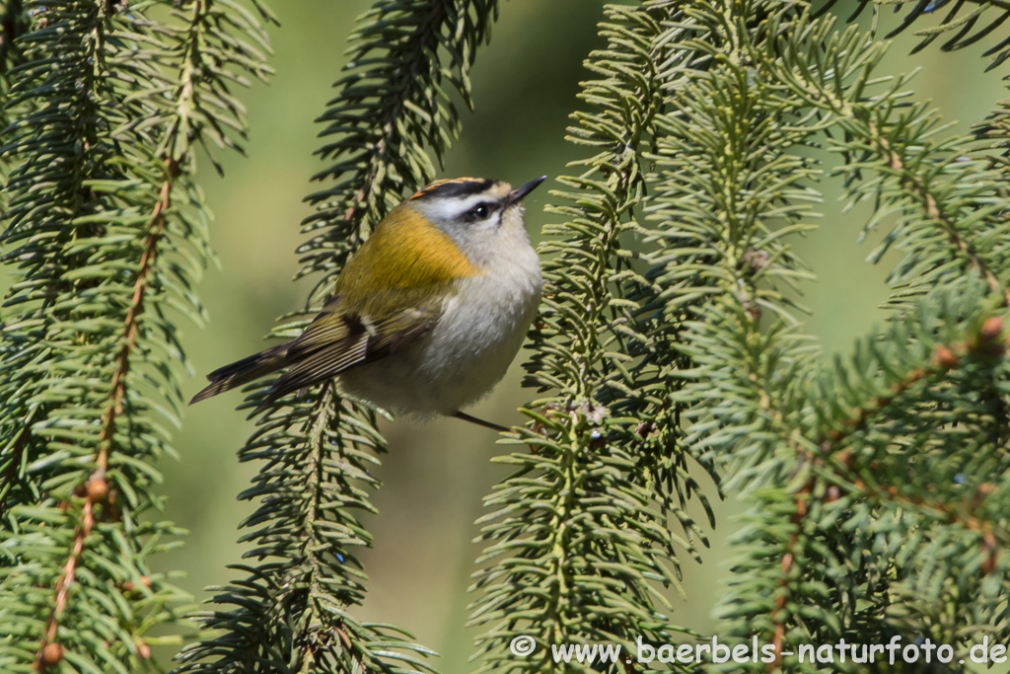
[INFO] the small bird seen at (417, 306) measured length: 8.8 centimetres
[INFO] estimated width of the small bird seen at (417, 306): 4.9 centimetres
